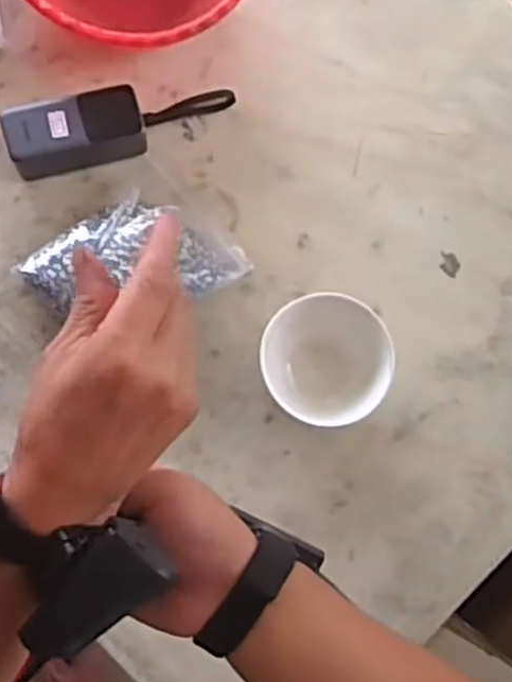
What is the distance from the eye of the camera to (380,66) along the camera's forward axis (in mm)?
889

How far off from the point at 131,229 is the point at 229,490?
0.275m

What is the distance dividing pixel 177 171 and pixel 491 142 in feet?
1.136

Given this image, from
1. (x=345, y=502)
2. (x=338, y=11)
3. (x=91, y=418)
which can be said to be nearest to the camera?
(x=91, y=418)

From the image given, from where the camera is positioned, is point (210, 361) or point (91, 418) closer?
point (91, 418)

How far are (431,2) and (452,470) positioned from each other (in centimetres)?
52.5

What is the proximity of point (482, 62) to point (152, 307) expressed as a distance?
683mm

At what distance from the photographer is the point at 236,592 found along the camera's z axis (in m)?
0.407

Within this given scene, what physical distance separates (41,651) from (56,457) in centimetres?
9.4

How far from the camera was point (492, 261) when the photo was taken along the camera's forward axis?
0.848 metres

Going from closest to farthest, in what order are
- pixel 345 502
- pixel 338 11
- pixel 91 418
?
1. pixel 91 418
2. pixel 345 502
3. pixel 338 11

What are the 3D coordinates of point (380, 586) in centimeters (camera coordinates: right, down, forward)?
(12.4, 24.6, 76.1)

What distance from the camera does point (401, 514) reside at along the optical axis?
783 millimetres

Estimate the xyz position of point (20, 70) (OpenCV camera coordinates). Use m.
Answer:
(-0.241, -0.275, 0.849)

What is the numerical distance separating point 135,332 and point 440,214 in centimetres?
58.4

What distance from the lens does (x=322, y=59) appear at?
2.891 ft

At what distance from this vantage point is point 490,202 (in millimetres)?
869

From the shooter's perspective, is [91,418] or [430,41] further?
[430,41]

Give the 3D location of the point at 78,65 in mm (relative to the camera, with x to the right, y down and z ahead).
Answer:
(-183, -284, 857)

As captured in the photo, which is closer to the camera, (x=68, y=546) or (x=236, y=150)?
(x=68, y=546)

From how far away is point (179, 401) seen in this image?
37.1 cm

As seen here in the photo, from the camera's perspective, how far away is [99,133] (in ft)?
2.616

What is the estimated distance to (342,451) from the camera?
0.799 m
